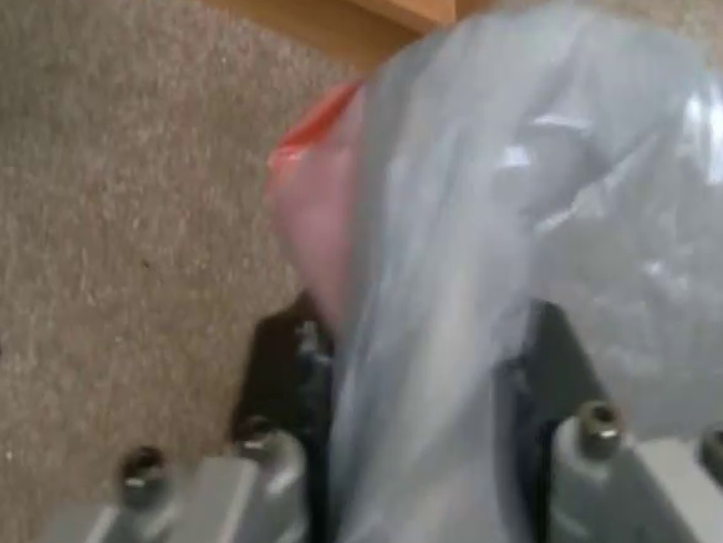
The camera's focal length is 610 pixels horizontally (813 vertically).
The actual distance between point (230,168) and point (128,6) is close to 114 mm.
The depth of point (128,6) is 416 mm.
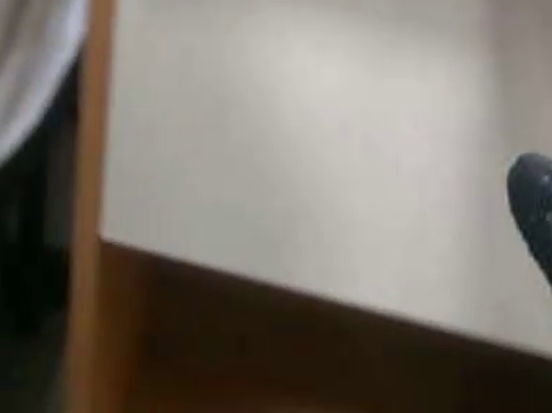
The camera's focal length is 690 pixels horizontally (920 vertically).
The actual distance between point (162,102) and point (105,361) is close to 156 mm.
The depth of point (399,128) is 317 mm.
